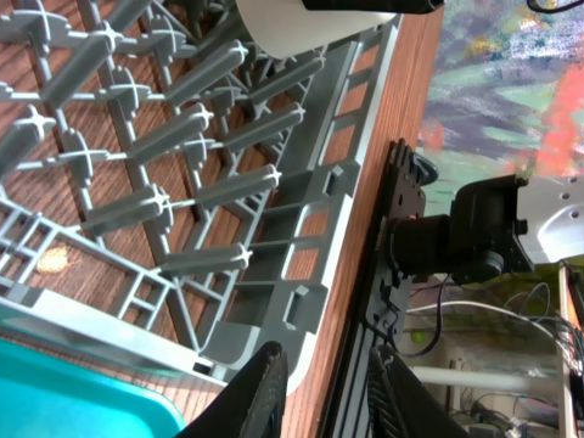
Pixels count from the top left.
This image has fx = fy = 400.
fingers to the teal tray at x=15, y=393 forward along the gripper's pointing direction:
0.069 m
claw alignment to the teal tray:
left: 0.159 m and down: 0.095 m
